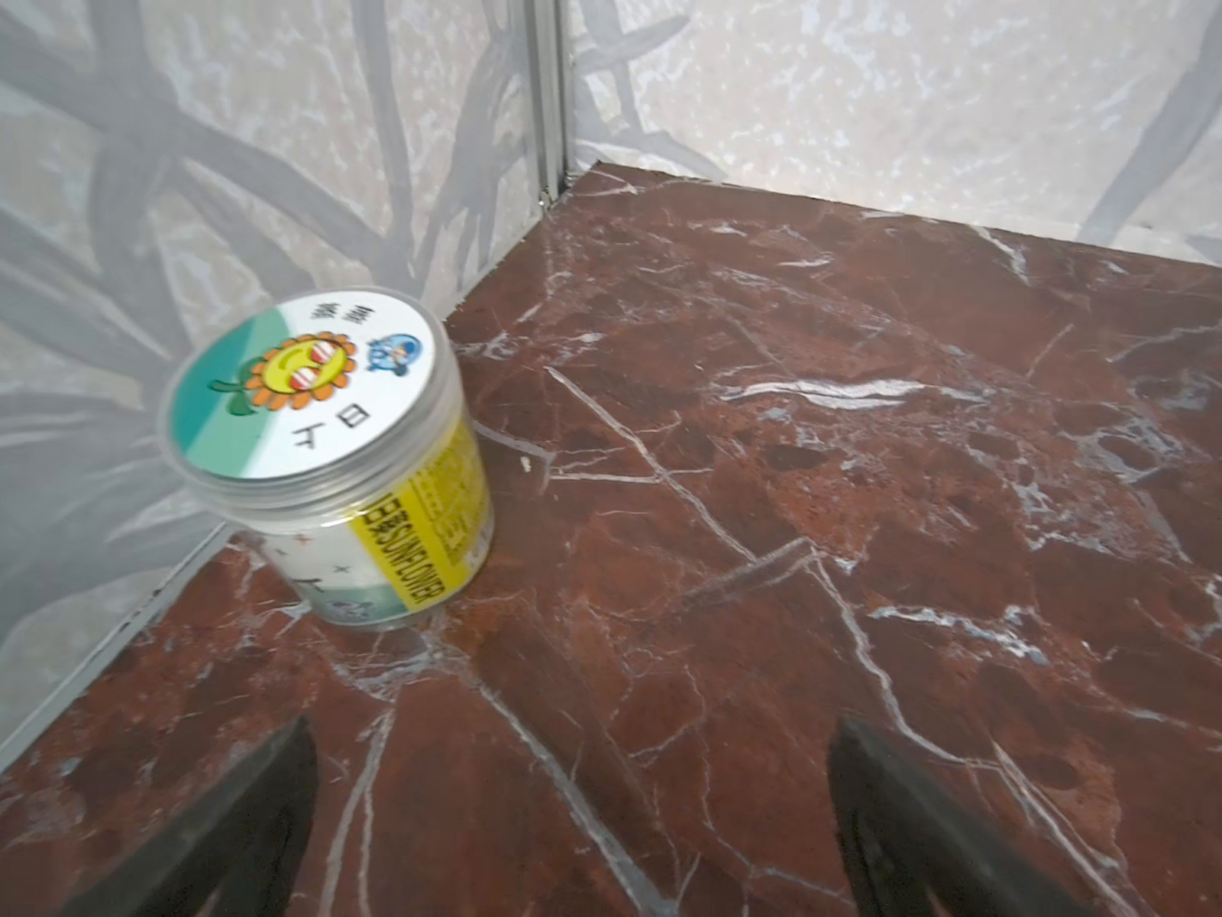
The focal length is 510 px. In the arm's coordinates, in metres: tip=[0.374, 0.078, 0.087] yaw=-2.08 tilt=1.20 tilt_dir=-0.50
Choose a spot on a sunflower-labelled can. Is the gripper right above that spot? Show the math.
Sunflower-labelled can: pixel (316, 431)
Going straight down, the gripper lands at: (583, 822)
Error right in the picture ≈ -0.067 m
Error up in the picture ≈ 0.070 m
Picture right, in the arm's axes = (cos(yaw), sin(yaw)) = (cos(-2.08), sin(-2.08)) = (-0.487, -0.873)
Picture up, in the arm's axes = (-sin(yaw), cos(yaw)) = (0.873, -0.487)
Move = error right × picture right + error up × picture up = -0.067 × (-0.487, -0.873) + 0.070 × (0.873, -0.487) = (0.094, 0.024) m
Target = tip + move = (0.374, 0.078) + (0.094, 0.024) = (0.468, 0.102) m
Distance to move = √(0.094² + 0.024²) = 0.097 m
Lined up (within 0.02 m)? 0.097 ≥ 0.02, so no
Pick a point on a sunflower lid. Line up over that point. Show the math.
Sunflower lid: pixel (316, 374)
Going straight down, the gripper lands at: (583, 822)
Error right in the picture ≈ -0.073 m
Error up in the picture ≈ 0.091 m
Picture right, in the arm's axes = (cos(yaw), sin(yaw)) = (cos(-2.08), sin(-2.08)) = (-0.487, -0.873)
Picture up, in the arm's axes = (-sin(yaw), cos(yaw)) = (0.873, -0.487)
Move = error right × picture right + error up × picture up = -0.073 × (-0.487, -0.873) + 0.091 × (0.873, -0.487) = (0.115, 0.019) m
Target = tip + move = (0.374, 0.078) + (0.115, 0.019) = (0.489, 0.097) m
Distance to move = √(0.115² + 0.019²) = 0.117 m
Lined up before moving (within 0.02 m)? 0.117 ≥ 0.02, so no
